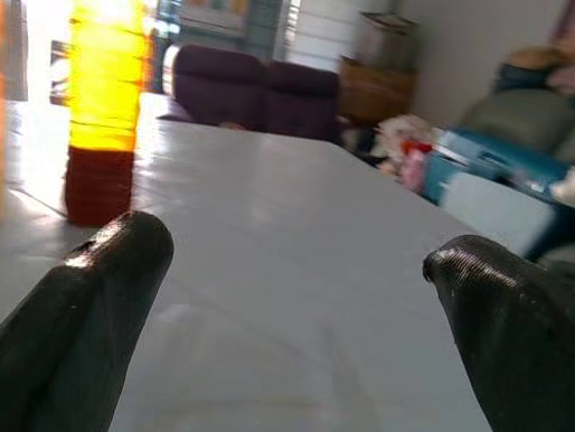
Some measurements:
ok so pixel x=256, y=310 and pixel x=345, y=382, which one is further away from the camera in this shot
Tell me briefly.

Probably pixel x=256, y=310.

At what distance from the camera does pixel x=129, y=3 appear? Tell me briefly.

Close to 30.0 cm.

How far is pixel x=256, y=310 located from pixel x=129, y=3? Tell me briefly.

roughly 22.0 cm

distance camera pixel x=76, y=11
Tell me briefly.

Looks like 28.9 cm.

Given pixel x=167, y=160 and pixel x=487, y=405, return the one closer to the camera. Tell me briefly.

The nearer one is pixel x=487, y=405.

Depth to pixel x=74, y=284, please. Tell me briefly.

Looks like 6.7 cm.

